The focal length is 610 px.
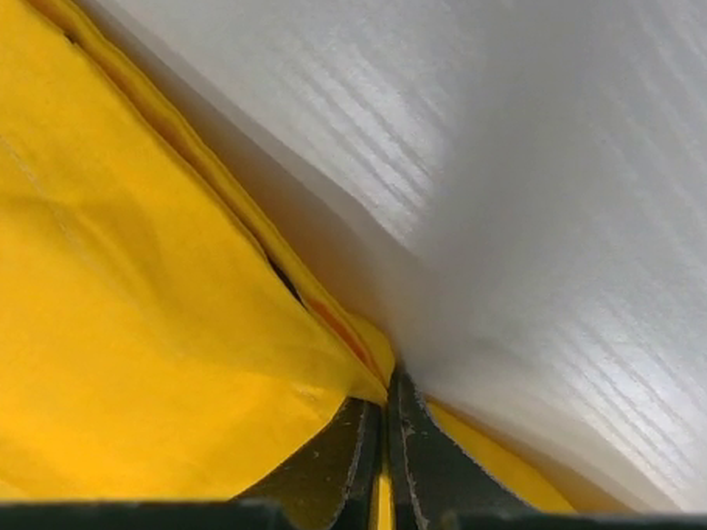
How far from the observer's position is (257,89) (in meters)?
0.104

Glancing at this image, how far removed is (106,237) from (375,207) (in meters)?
0.063

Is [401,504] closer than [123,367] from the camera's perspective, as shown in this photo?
Yes

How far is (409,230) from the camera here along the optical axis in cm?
11.5

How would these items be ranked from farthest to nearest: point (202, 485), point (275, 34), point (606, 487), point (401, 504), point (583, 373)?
point (202, 485) > point (606, 487) > point (583, 373) > point (275, 34) > point (401, 504)

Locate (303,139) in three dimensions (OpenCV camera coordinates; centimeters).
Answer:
(-0.8, -2.2, 10.9)

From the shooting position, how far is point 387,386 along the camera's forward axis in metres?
0.134

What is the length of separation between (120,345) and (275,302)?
0.053 m

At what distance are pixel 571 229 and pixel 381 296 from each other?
44 millimetres

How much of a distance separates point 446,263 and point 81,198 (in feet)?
0.255

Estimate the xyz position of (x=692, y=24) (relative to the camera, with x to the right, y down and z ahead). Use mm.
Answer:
(43, -31, 75)

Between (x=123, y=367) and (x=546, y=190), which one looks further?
(x=123, y=367)

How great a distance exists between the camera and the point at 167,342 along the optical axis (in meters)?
0.155

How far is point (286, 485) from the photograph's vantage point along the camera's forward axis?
8.0 cm

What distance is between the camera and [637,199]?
9.4cm

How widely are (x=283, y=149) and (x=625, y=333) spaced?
0.240ft

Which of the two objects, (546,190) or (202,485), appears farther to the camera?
(202,485)

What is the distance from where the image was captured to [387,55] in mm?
93

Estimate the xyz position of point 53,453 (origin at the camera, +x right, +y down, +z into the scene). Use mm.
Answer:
(-103, 65, 213)

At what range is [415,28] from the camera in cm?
8.8

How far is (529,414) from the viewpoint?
0.141 meters

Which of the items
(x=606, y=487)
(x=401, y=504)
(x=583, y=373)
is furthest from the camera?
(x=606, y=487)

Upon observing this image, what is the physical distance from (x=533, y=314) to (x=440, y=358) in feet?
0.090
